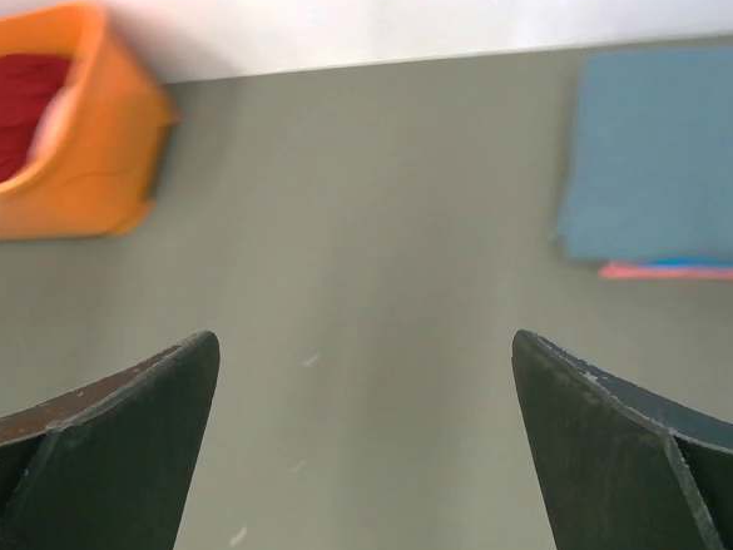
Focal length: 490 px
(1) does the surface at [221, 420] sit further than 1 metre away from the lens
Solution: Nope
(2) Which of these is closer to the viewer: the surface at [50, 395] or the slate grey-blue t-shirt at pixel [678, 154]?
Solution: The slate grey-blue t-shirt at pixel [678, 154]
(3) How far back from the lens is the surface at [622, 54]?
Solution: Approximately 51.3 centimetres
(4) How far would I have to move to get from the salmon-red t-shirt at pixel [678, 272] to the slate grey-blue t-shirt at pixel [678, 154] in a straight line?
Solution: Approximately 11.5 centimetres
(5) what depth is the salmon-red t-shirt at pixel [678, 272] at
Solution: Approximately 44.0 centimetres
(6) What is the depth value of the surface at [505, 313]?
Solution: Approximately 48.6 centimetres
